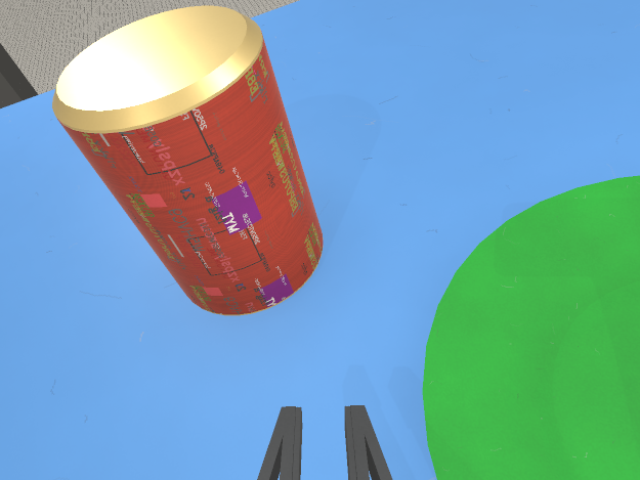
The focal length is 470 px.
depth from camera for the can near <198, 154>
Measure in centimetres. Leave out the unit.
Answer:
14.6
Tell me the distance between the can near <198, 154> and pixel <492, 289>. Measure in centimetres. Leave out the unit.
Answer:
11.9
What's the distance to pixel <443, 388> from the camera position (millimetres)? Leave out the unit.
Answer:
158
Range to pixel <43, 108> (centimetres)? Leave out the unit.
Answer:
39.8
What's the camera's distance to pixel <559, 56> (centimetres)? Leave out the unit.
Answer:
29.7
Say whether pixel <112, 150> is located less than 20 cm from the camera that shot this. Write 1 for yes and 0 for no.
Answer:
1
